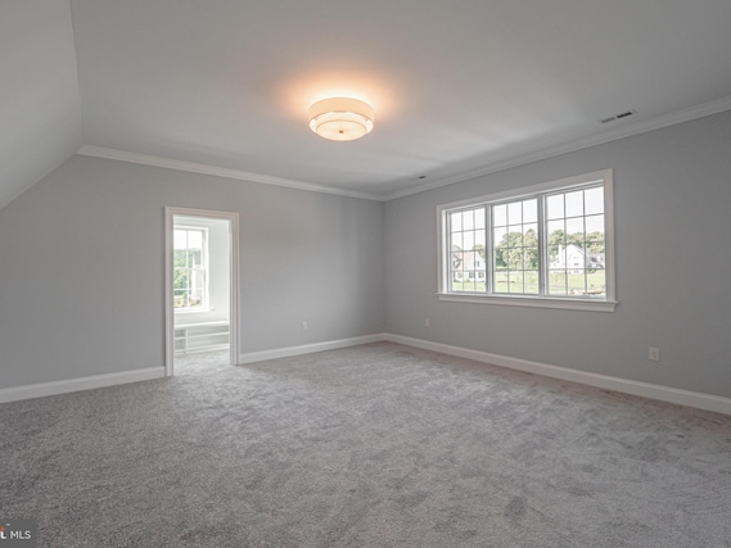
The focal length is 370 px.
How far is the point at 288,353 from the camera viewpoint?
17.8 feet

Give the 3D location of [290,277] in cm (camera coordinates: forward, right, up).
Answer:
(553, -112, -6)

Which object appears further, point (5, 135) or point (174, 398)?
point (174, 398)

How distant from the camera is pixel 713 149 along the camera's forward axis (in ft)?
10.7

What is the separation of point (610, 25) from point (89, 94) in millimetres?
3598

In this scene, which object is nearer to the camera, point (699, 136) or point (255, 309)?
point (699, 136)

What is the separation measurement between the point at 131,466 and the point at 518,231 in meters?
4.61

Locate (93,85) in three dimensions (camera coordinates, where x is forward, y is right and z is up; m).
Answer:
(2.67, -2.00, 1.39)

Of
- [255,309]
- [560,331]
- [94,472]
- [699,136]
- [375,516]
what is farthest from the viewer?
[255,309]

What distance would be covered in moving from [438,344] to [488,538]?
4023 millimetres

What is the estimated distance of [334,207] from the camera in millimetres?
6038

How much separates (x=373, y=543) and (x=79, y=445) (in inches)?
89.8

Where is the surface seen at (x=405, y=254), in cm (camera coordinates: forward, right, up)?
(627, 67, 33)

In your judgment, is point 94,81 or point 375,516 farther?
point 94,81

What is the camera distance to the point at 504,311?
15.9ft

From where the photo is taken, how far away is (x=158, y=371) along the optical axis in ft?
14.2

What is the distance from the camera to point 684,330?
3422 millimetres

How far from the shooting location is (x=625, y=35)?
7.44 ft

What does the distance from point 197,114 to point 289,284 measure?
2.80 meters

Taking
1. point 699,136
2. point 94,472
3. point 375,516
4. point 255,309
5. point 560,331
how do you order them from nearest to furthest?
point 375,516
point 94,472
point 699,136
point 560,331
point 255,309

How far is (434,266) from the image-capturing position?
5.77 m

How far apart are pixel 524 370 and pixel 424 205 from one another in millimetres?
2830

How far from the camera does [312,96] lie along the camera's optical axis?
294 cm
